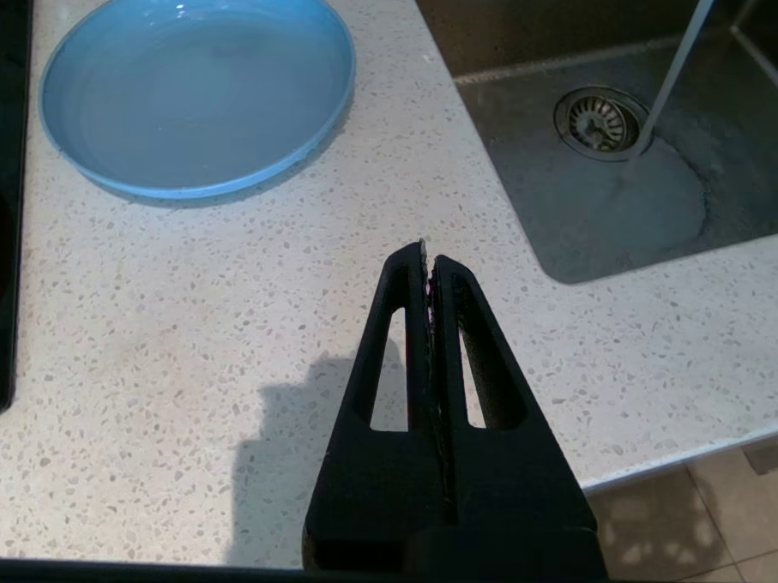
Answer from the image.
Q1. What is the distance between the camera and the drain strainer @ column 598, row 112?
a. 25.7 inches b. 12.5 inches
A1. a

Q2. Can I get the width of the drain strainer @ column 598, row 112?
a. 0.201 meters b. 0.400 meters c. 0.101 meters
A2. c

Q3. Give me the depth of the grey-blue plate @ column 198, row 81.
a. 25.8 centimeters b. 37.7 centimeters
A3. b

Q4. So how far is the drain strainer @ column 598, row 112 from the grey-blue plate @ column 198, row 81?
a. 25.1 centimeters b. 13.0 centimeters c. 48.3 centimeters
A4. c

